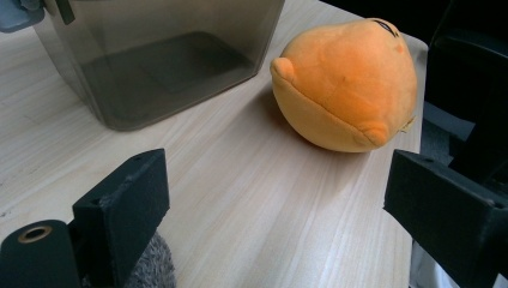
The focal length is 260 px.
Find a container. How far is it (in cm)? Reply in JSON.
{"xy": [149, 55], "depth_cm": 19.0}
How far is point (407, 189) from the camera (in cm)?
8.6
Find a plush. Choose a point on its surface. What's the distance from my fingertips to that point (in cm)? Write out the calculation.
Where the fingertips would meet: at (276, 161), depth ≈ 11.4 cm
Plush: at (343, 69), depth ≈ 19.7 cm
Ahead = object depth − fingertip depth = 19.7 − 11.4 = 8.3 cm
Right of the fingertips ≈ 5.8 cm
Down from the fingertips ≈ -6.5 cm
Total distance = √(ahead² + right² + down²) = √(8.3² + 5.8² + (-6.5)²) = 12.0 cm
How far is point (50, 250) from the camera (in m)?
0.053
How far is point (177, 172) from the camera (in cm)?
21.5
